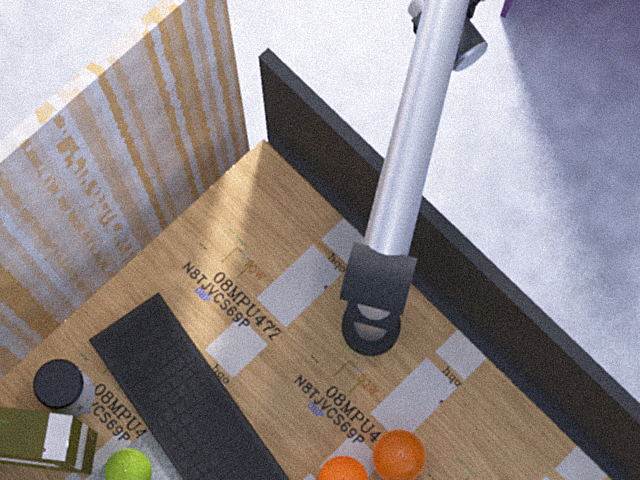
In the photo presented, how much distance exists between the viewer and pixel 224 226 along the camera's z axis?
2101mm

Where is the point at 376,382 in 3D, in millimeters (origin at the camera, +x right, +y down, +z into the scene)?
(87, 219, 2038)

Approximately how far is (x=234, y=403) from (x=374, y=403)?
0.21 meters

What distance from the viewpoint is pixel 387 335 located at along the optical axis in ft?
6.63

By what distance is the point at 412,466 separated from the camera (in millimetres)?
1939

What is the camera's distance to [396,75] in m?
3.00

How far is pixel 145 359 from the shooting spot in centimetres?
202.7

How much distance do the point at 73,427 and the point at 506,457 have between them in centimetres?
65.3

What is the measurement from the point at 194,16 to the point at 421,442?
715 mm

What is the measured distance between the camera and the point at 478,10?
3.04m

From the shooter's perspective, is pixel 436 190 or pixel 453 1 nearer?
pixel 453 1

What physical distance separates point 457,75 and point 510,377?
3.513 feet

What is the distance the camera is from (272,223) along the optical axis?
82.76 inches

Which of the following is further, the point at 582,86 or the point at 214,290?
the point at 582,86

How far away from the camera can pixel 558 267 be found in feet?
9.46

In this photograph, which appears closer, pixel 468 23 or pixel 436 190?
pixel 468 23

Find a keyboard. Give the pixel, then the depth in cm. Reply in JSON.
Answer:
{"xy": [182, 397], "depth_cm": 201.4}

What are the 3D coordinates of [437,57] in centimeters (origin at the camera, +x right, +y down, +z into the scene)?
(14.1, -22.0, 159.7)
